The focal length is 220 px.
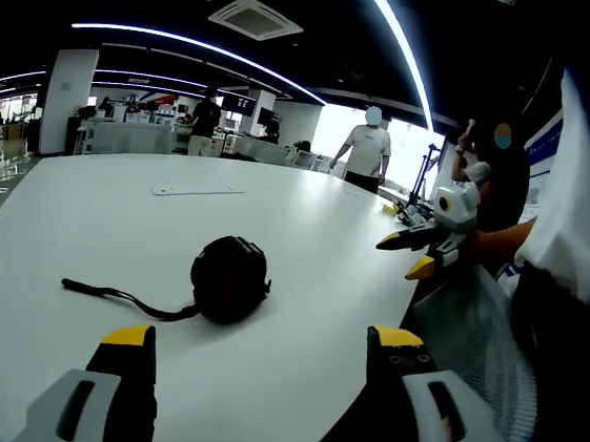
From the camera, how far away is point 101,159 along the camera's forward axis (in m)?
0.634

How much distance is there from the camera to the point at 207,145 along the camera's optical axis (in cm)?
288.8

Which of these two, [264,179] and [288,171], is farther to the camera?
[288,171]

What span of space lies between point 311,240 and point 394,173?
539.2 cm

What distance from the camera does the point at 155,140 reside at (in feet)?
3.118

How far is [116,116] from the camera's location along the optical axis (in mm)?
3312

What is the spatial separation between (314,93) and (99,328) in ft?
22.643

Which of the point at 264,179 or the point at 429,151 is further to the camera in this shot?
the point at 429,151

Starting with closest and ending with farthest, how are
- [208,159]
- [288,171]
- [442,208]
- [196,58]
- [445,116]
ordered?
[442,208] < [208,159] < [288,171] < [445,116] < [196,58]

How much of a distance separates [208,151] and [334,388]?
326.1 centimetres

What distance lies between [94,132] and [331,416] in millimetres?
1320

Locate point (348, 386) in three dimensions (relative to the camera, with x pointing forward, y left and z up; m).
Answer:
(0.183, -0.062, -0.174)

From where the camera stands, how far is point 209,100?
2.692m

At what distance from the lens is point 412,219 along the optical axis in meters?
1.048

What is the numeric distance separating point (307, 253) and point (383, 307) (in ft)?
0.603

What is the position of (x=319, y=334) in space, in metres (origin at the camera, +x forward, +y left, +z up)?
(0.250, -0.033, -0.140)

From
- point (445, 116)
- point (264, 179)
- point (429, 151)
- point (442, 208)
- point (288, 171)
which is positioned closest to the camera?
point (442, 208)

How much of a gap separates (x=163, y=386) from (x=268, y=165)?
1492 mm

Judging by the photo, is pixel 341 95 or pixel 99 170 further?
pixel 341 95

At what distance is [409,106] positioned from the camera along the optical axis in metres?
4.472

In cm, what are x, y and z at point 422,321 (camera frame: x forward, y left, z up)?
(31.1, -22.5, -16.9)

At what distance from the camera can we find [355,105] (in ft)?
18.367

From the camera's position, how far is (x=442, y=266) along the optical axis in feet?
0.939
